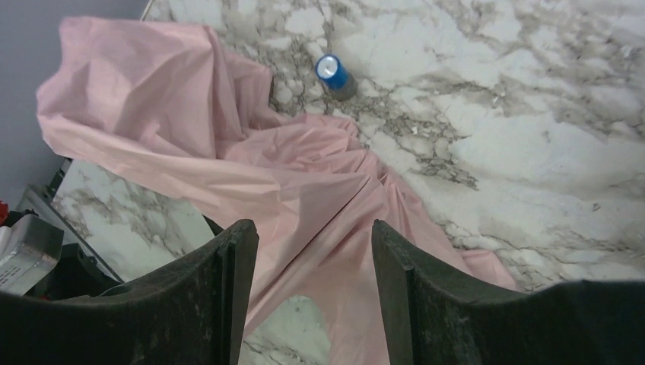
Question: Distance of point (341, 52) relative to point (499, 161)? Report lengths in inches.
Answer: ~8.7 inches

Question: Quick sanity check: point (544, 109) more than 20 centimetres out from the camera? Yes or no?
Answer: yes

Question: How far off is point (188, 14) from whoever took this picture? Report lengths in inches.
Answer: 19.3 inches from the camera.

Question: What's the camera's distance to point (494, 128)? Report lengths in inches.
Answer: Roughly 13.5 inches.

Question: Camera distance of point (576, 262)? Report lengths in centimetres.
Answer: 31.0 centimetres, roughly.

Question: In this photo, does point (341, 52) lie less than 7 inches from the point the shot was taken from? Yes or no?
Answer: no

